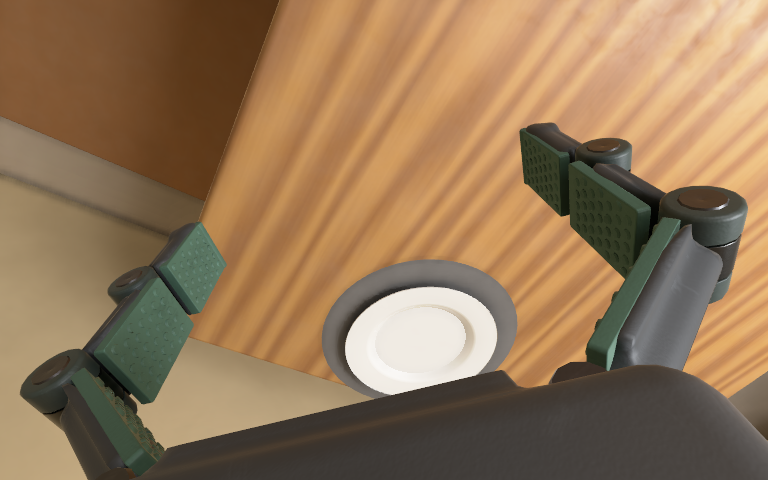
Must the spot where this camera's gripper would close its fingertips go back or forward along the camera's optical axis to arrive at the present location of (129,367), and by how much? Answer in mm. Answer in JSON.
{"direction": "back", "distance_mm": 56}

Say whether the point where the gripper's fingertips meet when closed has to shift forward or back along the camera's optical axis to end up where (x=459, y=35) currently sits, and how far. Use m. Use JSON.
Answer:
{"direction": "forward", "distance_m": 0.268}

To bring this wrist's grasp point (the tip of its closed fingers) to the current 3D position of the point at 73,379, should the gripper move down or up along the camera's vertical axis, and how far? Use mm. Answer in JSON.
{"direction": "down", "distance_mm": 52}

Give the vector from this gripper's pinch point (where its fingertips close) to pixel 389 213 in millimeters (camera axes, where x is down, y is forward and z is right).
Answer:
(-20, 379, 17)

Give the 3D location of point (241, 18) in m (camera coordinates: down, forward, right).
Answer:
(-0.600, 1.056, -0.386)

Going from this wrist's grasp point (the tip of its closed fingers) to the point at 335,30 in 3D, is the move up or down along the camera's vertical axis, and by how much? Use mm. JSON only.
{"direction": "up", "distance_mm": 212}

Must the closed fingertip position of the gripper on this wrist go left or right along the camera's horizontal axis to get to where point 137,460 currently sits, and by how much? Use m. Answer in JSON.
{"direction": "left", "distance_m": 0.038}

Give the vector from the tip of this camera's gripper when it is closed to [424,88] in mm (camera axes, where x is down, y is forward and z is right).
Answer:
(-164, 295, 57)

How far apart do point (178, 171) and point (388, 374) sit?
3.253ft

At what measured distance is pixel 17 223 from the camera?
44.34 inches

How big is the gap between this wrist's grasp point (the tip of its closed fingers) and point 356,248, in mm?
407

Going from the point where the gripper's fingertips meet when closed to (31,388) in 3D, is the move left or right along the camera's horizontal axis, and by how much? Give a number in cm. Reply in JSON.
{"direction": "left", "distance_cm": 8.0}

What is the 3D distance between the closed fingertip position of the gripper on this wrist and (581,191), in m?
0.086

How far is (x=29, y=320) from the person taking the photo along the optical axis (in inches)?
36.80

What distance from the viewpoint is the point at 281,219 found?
0.542 metres

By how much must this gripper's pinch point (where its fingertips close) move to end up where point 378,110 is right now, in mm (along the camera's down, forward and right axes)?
(-141, 305, 3)

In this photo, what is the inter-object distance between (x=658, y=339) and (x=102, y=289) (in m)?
1.334

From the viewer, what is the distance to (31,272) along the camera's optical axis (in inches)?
40.61

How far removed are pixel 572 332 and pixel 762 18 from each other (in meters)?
0.497

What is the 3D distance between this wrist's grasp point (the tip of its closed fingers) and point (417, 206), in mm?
381
